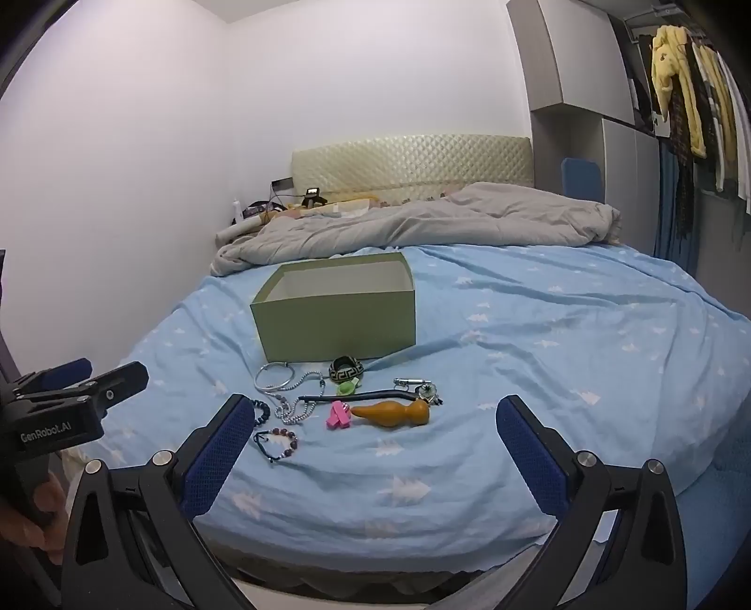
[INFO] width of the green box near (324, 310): 9.1 inches
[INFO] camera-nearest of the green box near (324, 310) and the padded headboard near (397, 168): the green box
